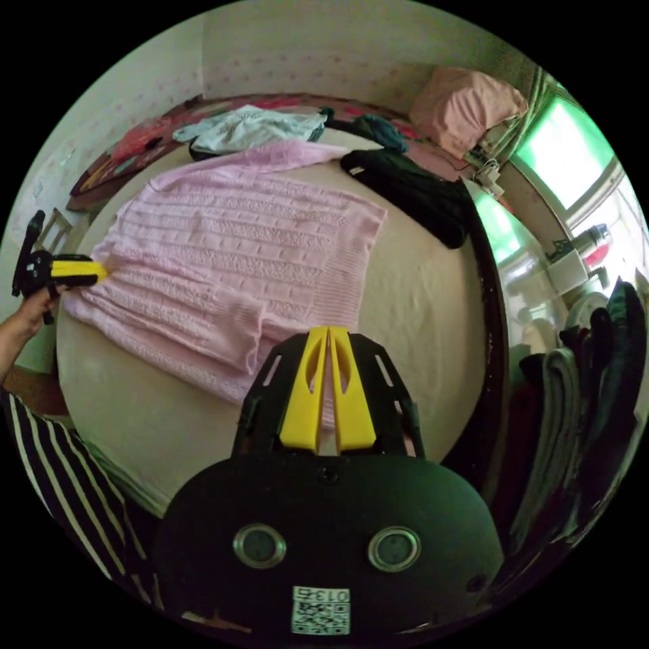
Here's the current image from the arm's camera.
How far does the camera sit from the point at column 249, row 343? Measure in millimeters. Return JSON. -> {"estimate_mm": 181}
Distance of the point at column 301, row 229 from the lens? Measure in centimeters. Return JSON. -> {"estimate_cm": 22.8}
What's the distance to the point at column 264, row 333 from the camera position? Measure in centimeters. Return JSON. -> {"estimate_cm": 18.7}
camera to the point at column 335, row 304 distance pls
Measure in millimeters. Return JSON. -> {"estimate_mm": 206}
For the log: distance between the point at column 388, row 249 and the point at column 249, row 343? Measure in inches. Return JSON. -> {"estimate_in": 8.6}
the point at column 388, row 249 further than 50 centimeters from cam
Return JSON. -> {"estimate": false}
